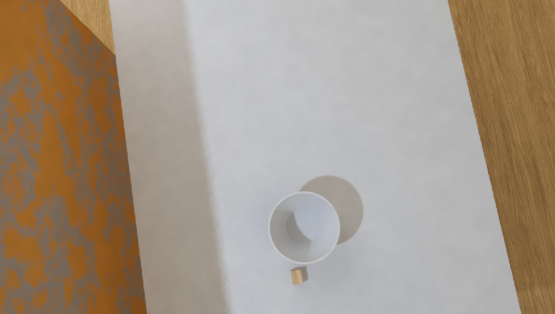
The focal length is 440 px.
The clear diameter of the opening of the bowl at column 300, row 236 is 5.7 inches.
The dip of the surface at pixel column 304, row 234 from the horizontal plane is 0°.
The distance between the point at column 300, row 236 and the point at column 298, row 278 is 3.7 inches.
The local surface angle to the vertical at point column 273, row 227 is 24°.
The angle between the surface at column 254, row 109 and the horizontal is 0°.
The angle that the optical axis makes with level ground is 82°.
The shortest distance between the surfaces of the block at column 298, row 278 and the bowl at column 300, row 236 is 1.7 inches.
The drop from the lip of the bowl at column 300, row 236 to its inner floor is 3.1 inches.
